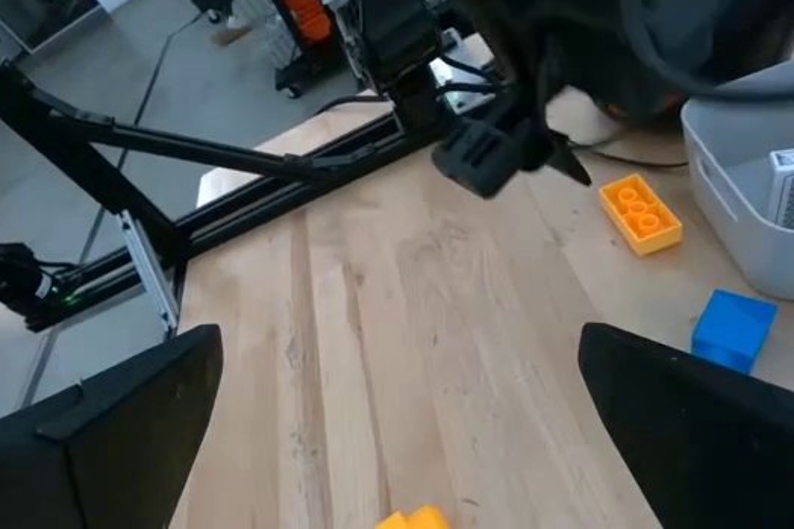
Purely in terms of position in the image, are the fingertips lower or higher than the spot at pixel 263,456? higher
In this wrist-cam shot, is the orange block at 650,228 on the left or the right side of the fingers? right
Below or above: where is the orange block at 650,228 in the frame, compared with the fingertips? above
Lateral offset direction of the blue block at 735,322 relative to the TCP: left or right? right
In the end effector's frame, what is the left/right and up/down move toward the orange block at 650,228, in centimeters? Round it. 21 cm right, then 5 cm down
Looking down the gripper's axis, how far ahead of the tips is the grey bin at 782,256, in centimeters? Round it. approximately 17 cm
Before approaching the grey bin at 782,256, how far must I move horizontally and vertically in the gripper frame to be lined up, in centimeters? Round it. 24 cm right, then 4 cm down
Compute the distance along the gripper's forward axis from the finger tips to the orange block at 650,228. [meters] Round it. approximately 0.25 m
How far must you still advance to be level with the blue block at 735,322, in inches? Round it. approximately 6 in
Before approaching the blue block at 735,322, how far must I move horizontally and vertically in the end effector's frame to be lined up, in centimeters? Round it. 22 cm right, then 8 cm down
